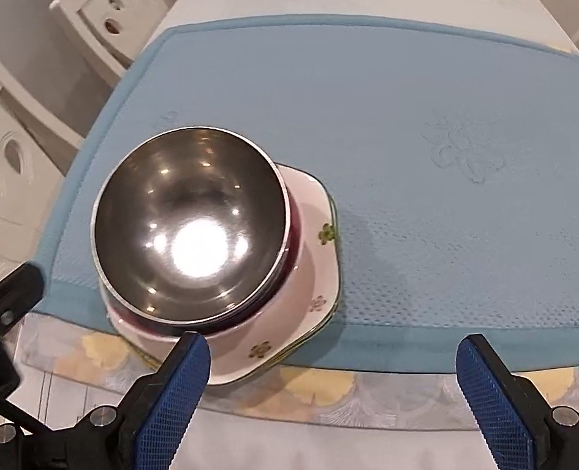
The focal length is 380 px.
Point [513, 32] lies at roughly 49.2 centimeters from the camera.
From where the picture was taken, point [5, 256] is about 39.1 centimeters away.
The image puts point [151, 237] at a depth of 22.8 centimeters.
Between point [149, 397] and point [306, 362], the nearer to the camera turns out to be point [149, 397].
Between point [325, 447] and point [149, 397], the distance is 21.5 centimeters.
Along the optical axis, point [457, 126] is offset behind point [325, 447] by 12.5 centimeters.
Measured point to point, point [513, 32] and point [306, 362] are 61.2 centimeters apart.
